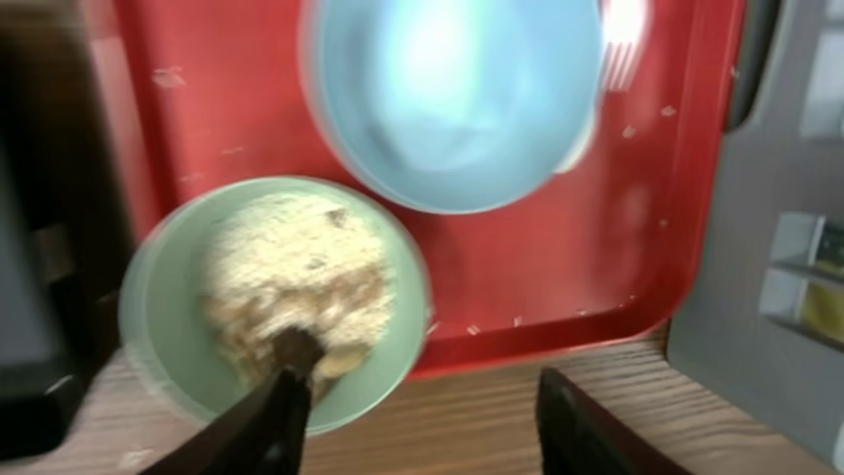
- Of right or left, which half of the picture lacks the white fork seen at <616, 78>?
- Left
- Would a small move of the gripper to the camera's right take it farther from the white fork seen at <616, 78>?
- No
